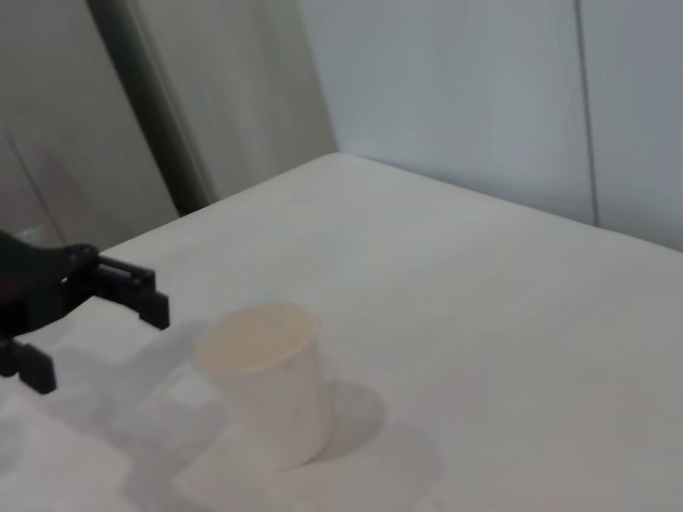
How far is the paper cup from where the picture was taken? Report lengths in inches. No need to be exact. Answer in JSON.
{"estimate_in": 14}
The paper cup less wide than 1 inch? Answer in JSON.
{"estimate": false}
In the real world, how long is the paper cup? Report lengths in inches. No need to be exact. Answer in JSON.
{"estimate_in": 4}
